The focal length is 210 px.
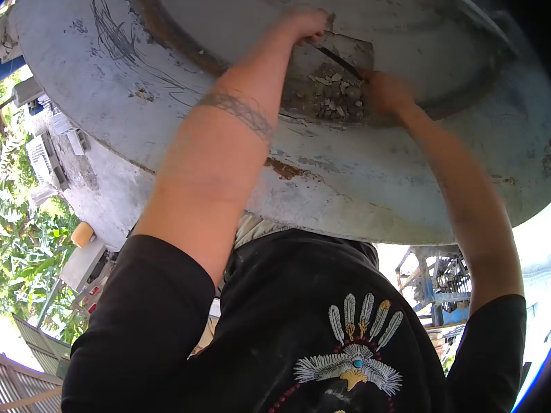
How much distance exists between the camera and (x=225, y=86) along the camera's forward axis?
172 mm

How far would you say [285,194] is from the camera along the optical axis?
304mm

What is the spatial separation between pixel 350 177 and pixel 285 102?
1.270 ft

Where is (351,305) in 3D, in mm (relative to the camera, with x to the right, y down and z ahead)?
(70, 87, 170)

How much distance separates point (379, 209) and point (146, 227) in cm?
30.9

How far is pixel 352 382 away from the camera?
0.107 m

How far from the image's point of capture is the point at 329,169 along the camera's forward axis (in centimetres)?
38.1

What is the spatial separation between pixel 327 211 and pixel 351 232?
4.7cm

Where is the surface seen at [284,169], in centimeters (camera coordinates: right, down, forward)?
(1.5, -6.0, 35.1)

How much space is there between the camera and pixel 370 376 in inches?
4.27

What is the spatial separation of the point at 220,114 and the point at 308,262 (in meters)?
0.210

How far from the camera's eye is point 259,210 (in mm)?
273

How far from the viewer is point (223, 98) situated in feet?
0.552

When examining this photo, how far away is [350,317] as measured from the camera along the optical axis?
162mm

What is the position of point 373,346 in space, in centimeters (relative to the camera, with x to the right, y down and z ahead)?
(8.6, 11.4, 13.6)

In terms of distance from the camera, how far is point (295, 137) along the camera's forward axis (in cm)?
46.5

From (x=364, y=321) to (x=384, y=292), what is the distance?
0.112 feet

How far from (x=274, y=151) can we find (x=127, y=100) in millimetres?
292
